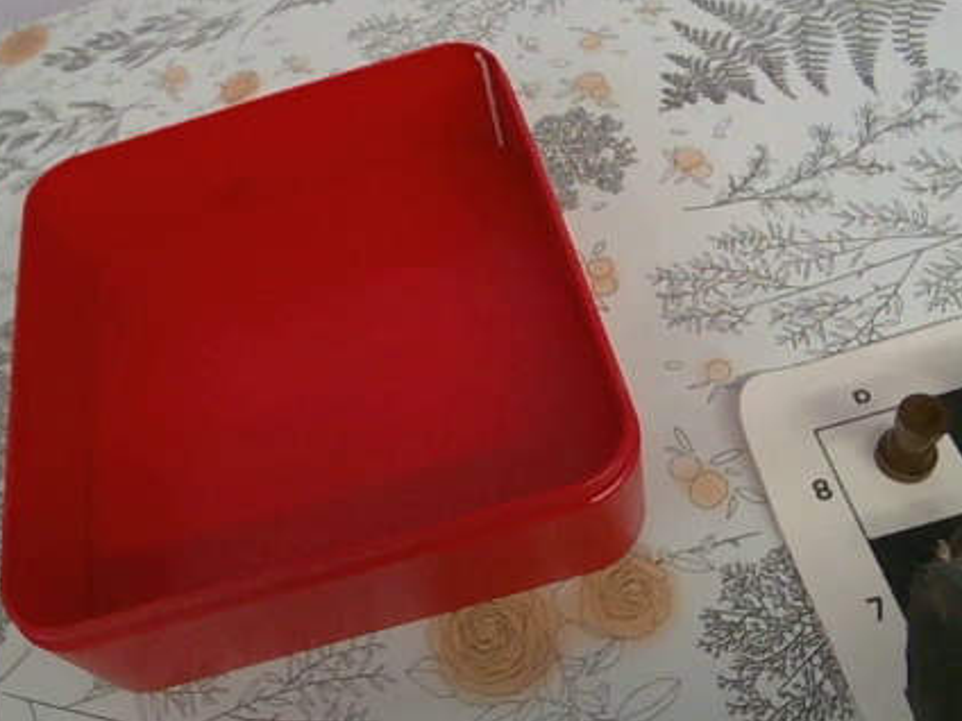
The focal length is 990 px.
fingertips → the red tray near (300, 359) - 10.6 in
